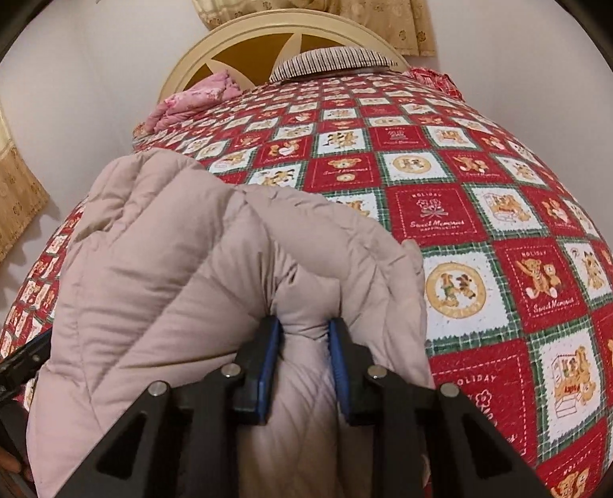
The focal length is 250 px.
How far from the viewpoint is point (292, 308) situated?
109 millimetres

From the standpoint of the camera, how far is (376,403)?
0.061 m

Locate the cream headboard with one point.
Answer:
(270,28)

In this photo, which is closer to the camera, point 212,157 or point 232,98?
point 212,157

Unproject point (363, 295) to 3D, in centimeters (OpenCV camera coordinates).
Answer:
(2.9, 2.3, 11.8)

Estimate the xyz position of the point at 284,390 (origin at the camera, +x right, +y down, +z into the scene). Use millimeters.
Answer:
(-8, 52, 79)

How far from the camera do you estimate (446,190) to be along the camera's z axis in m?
0.235

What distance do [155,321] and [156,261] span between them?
0.026 meters

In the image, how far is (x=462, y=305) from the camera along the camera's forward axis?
144 mm

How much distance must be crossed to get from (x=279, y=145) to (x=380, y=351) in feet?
1.252

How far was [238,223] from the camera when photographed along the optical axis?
0.117 m

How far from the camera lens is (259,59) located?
120.2cm

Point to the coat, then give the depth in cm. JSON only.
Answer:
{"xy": [190, 271], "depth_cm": 9.7}

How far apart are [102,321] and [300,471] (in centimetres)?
9.9

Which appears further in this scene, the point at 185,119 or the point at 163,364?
the point at 185,119

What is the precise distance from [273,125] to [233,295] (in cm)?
50.8

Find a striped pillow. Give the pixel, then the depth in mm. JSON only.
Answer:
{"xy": [333, 60], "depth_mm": 943}

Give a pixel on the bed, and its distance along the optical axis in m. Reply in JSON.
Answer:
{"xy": [489, 231], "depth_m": 0.184}

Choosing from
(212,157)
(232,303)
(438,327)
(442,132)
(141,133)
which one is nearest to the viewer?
(232,303)

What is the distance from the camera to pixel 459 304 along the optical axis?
14.5 centimetres

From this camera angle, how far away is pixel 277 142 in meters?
0.411
